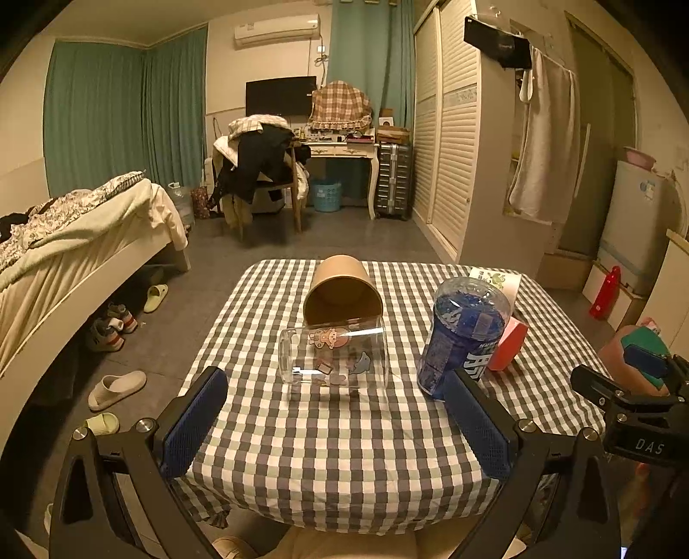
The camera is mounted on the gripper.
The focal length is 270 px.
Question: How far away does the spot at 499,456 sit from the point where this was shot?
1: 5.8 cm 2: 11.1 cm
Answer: 1

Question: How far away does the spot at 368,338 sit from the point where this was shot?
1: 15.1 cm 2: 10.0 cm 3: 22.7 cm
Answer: 3

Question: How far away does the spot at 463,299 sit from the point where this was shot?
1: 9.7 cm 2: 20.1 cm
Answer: 2

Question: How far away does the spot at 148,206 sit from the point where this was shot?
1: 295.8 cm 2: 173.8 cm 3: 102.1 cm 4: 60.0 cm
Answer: 3

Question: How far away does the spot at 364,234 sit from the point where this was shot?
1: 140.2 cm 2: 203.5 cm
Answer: 2

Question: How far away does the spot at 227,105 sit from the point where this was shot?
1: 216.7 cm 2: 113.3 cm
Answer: 1

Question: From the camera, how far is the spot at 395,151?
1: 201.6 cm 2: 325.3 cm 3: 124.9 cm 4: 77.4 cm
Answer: 1

